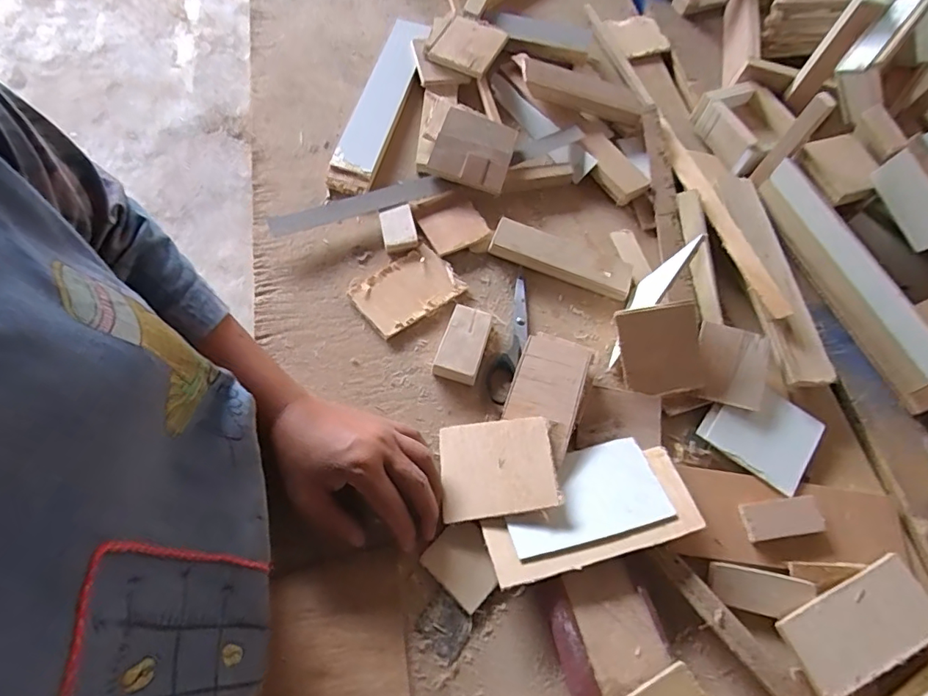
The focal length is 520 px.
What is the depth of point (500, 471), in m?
0.41
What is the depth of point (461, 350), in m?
0.46
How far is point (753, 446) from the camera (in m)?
0.45
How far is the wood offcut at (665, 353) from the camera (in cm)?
46.3
